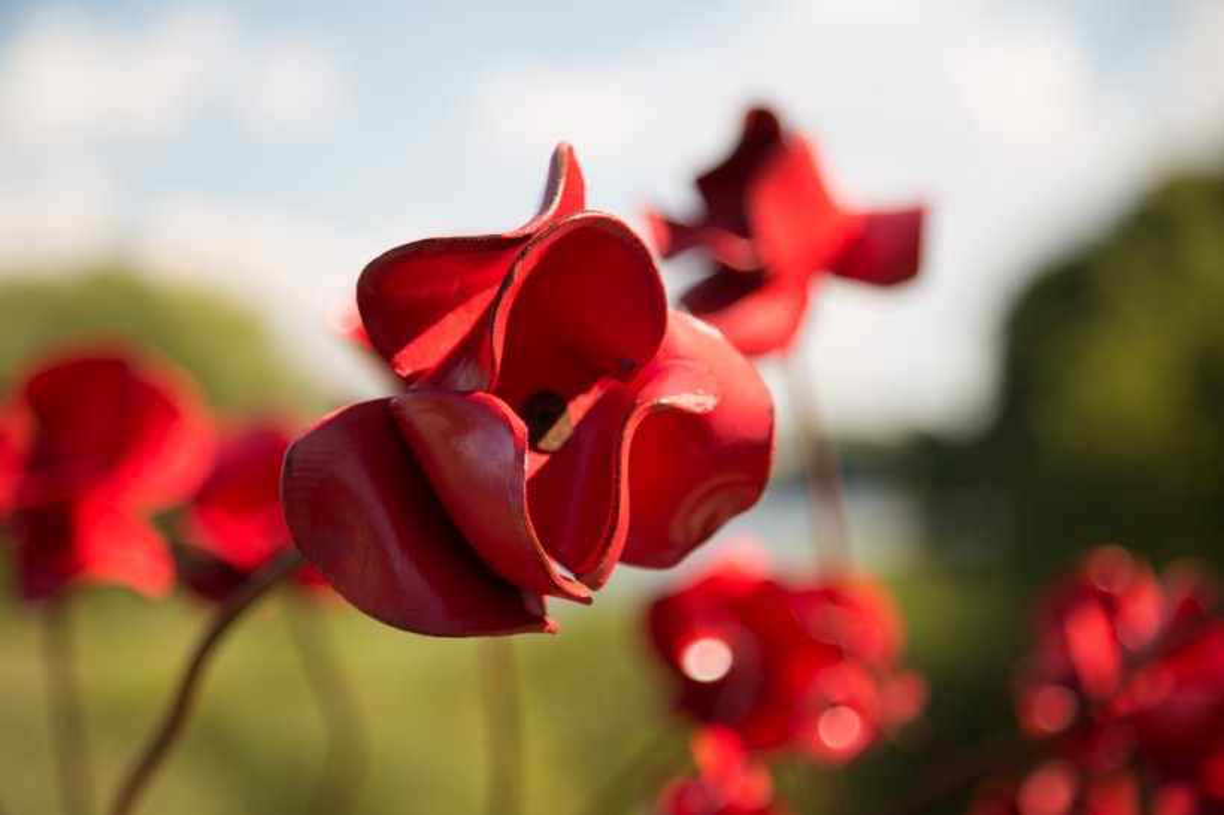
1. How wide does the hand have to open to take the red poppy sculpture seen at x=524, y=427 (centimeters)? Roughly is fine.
10 centimeters.
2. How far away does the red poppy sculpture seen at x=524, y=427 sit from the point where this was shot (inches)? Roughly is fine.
14 inches.
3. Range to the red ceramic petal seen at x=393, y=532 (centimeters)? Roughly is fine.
36 centimeters.
